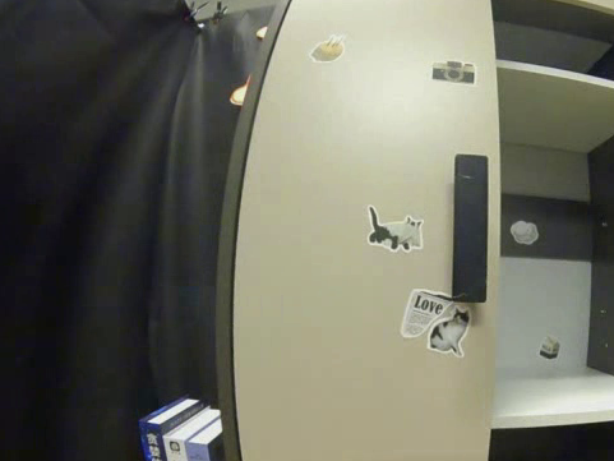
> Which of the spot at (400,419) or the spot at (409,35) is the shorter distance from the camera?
The spot at (400,419)
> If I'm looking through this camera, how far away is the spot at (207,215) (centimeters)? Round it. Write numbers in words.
Eighty-seven centimetres
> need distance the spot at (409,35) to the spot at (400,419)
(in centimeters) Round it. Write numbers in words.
Forty-five centimetres
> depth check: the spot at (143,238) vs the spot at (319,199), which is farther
The spot at (143,238)
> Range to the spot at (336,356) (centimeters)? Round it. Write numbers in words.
Thirty-four centimetres
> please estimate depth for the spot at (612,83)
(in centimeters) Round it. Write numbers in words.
Thirty-seven centimetres
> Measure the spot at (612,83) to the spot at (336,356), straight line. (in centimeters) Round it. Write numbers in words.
Forty-eight centimetres
